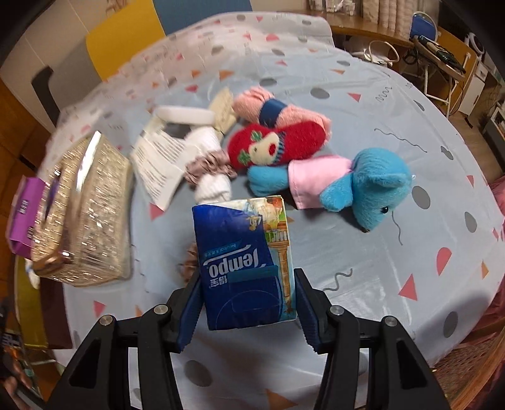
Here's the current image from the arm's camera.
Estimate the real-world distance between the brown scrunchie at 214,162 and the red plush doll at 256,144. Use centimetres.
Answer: 4.4
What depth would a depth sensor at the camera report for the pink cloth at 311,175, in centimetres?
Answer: 15.0
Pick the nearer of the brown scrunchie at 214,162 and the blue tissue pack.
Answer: blue tissue pack
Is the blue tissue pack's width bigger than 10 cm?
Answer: no
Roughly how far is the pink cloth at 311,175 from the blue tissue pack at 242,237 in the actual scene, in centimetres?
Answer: 8.7
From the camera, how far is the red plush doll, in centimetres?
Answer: 17.1
